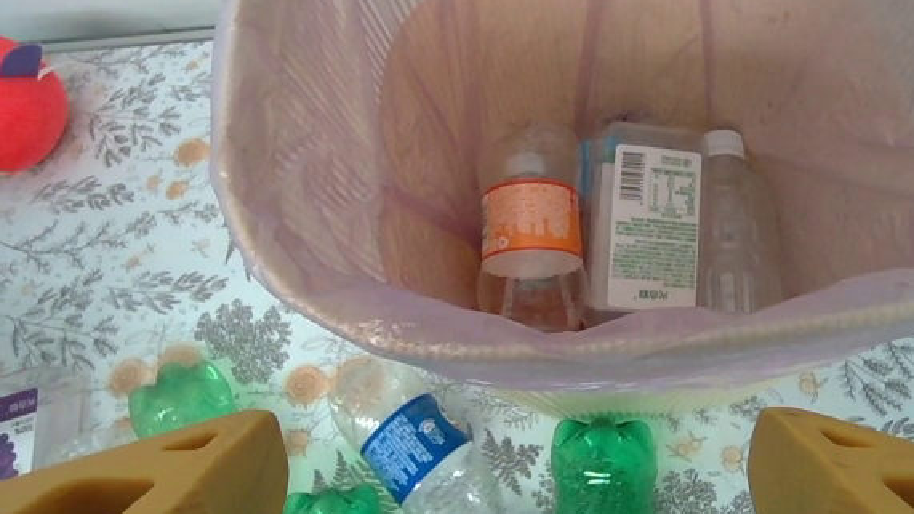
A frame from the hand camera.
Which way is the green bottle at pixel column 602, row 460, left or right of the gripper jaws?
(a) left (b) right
(b) right
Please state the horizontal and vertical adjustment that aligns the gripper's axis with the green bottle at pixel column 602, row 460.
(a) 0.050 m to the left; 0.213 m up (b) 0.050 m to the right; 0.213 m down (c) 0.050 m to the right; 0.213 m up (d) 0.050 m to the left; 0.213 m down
(b) 0.050 m to the right; 0.213 m down
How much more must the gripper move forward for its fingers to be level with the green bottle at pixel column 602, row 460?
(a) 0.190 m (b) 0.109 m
(a) 0.190 m
